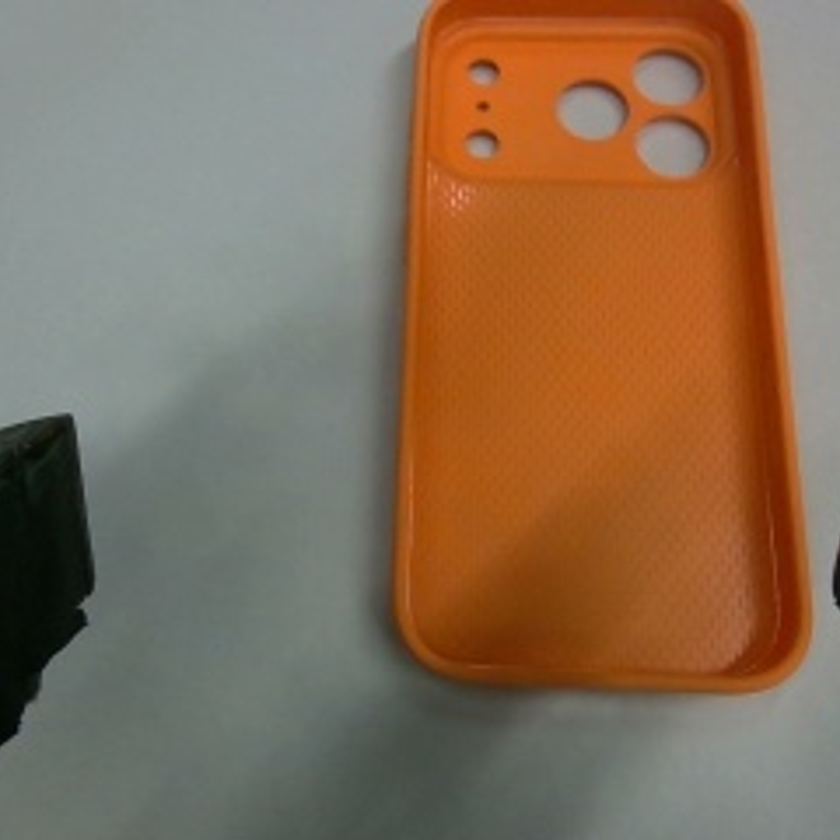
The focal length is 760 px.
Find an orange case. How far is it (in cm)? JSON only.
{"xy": [600, 519], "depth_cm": 14.9}
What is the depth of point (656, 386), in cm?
15.6
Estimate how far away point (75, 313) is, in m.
0.17
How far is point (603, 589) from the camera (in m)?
0.14
